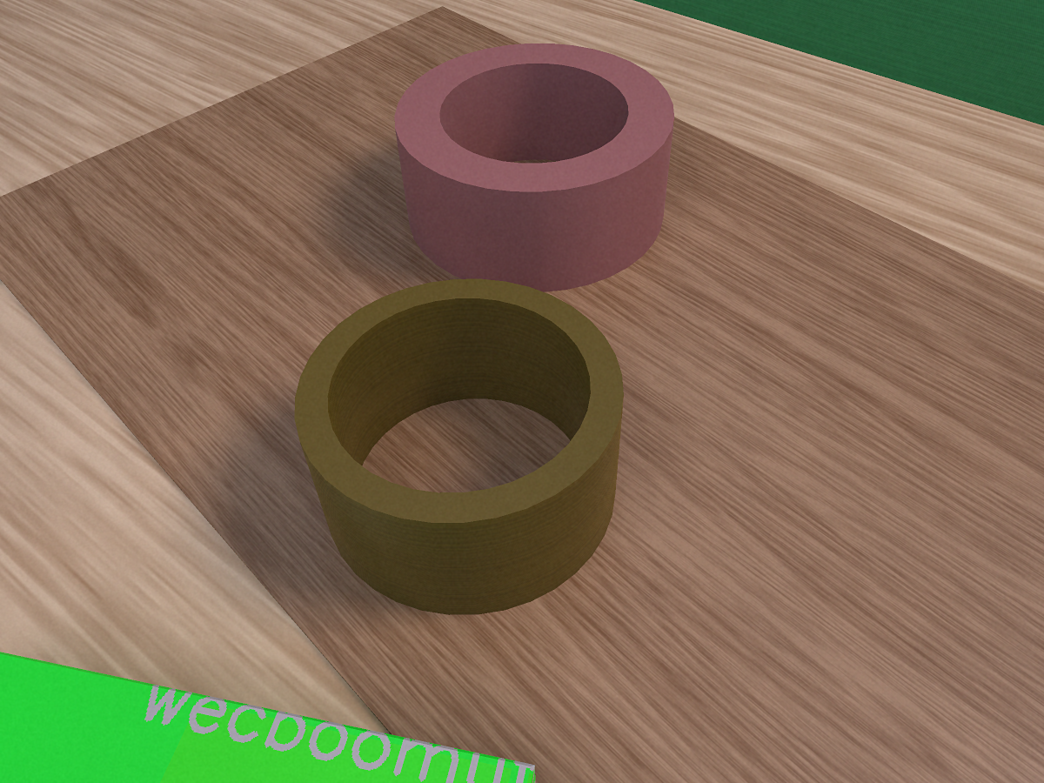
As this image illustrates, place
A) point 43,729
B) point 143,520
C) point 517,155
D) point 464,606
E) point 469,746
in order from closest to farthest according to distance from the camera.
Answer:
point 43,729, point 469,746, point 464,606, point 143,520, point 517,155

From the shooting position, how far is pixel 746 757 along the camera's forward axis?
0.763 feet

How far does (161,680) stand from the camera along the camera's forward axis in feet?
0.829

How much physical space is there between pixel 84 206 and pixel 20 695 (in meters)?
0.256

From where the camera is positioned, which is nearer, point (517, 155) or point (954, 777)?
point (954, 777)

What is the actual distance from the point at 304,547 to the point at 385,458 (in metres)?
0.041

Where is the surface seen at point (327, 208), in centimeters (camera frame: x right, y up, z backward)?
(-8.7, 8.2, -39.9)

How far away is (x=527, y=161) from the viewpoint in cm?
42.0

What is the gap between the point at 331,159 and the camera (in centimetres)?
42.5

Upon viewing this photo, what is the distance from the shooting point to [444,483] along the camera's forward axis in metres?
0.295

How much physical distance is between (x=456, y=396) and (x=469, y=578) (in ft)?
0.286

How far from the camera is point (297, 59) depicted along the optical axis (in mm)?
496

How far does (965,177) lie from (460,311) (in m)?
0.259

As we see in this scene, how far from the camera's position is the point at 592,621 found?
10.23 inches

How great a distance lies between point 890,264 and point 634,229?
4.18 inches

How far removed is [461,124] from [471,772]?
0.275 meters

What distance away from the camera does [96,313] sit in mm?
356

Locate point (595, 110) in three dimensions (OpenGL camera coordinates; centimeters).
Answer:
(3.2, 12.2, -38.9)

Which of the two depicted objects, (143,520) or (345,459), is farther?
(143,520)

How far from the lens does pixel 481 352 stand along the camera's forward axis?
0.302 m

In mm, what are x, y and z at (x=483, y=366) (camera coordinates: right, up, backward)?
(-13, 9, -307)

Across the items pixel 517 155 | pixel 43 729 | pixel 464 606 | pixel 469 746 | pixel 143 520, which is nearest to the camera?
pixel 43 729
